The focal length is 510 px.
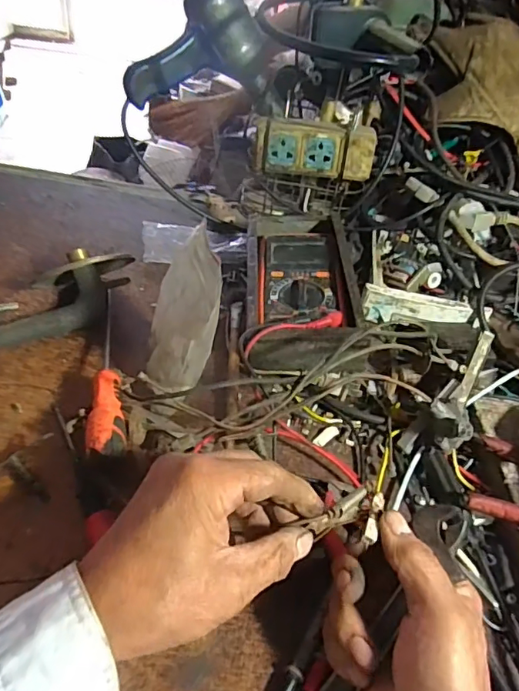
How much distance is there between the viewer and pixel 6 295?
19.80 inches

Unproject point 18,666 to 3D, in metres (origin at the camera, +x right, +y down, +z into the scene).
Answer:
(-0.099, 0.132, 0.209)

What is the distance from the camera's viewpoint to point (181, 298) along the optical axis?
38.9 cm

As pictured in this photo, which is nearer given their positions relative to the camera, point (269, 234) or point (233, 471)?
point (233, 471)

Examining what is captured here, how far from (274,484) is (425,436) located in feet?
0.650

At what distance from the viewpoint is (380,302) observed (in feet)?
1.738

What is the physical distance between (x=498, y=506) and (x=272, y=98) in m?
0.489

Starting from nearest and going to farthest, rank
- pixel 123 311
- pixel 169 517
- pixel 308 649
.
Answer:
pixel 169 517 < pixel 308 649 < pixel 123 311

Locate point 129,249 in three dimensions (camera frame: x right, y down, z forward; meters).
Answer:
(-0.147, -0.109, 0.577)

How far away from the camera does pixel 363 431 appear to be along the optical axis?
44.0 cm

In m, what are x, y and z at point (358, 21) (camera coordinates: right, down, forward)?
(0.100, -0.327, 0.511)

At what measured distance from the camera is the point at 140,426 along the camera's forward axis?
0.381 metres

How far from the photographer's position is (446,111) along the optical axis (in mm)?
599

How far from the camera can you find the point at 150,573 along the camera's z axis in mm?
232

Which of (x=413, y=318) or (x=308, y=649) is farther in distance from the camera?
(x=413, y=318)

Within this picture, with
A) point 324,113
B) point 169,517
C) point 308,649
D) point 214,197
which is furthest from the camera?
point 214,197

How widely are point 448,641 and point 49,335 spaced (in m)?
0.389

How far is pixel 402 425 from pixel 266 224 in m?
0.277

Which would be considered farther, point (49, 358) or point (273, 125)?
point (273, 125)

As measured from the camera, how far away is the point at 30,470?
1.201 feet

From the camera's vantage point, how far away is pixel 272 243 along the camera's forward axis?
557mm

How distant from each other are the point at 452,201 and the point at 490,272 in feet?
0.307

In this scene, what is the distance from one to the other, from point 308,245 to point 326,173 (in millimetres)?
91
